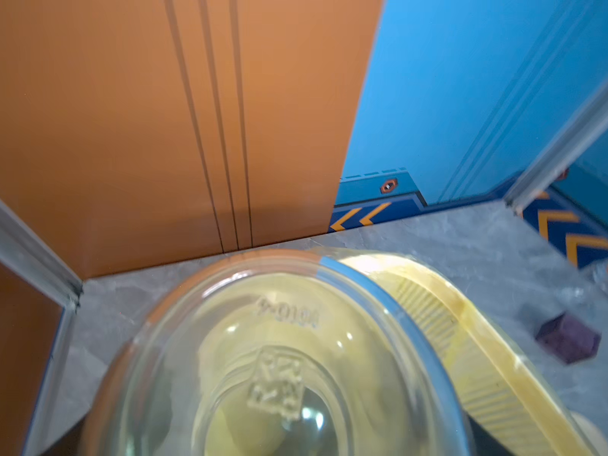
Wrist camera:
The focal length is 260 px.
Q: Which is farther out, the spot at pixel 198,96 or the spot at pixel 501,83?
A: The spot at pixel 501,83.
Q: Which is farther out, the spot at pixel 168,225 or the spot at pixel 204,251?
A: The spot at pixel 204,251.
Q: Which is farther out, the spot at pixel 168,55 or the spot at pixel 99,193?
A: The spot at pixel 99,193.
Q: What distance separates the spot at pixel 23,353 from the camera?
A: 38.4 cm.
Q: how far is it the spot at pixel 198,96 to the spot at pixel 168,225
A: 26.6 cm.
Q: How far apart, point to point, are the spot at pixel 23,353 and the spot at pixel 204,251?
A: 34.3 cm.
